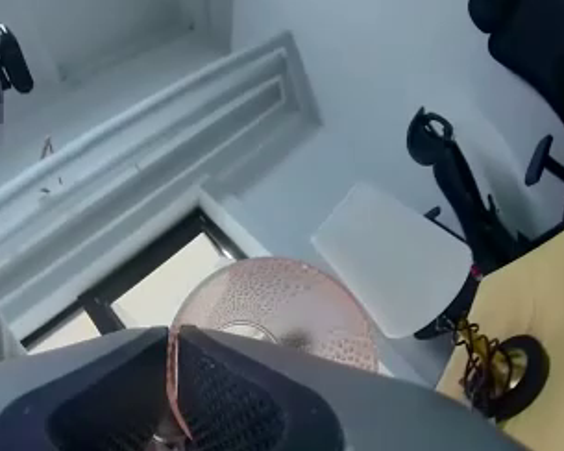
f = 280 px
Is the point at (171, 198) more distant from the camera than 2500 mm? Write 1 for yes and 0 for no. 0
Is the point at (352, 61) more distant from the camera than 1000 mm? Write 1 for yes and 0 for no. 1
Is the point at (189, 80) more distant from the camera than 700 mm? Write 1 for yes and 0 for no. 1
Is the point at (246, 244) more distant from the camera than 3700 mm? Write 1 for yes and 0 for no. 0
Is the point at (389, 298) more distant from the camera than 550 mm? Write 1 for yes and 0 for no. 0
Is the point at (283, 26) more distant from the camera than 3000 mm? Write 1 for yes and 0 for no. 0
